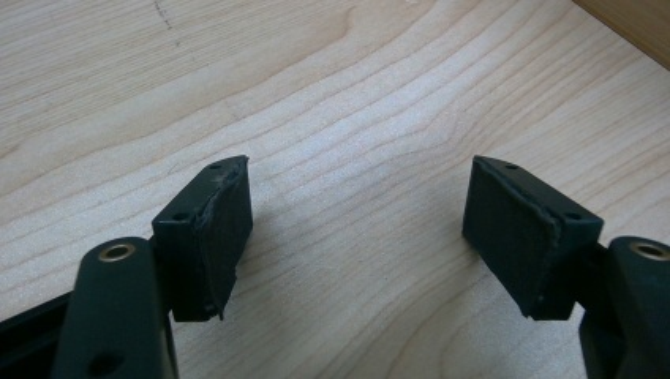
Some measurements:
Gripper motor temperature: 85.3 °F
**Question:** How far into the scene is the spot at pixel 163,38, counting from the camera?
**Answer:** about 0.138 m

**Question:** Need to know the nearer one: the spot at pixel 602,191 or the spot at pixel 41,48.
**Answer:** the spot at pixel 602,191

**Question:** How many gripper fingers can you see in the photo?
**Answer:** There are two gripper fingers in view.

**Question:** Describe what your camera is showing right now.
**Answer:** A pale surface with a flowing wood-grain pattern fills most of the view, with a few small dark marks near the top. Black gripper jaws reach in from the left and right with nothing held between them. A browner wooden area shows in the top right corner.

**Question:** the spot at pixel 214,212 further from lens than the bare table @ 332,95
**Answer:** no

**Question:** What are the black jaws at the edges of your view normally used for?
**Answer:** Gripping and holding objects.

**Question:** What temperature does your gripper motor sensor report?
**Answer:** 85.3 °F

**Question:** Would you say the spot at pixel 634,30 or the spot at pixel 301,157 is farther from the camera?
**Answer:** the spot at pixel 634,30

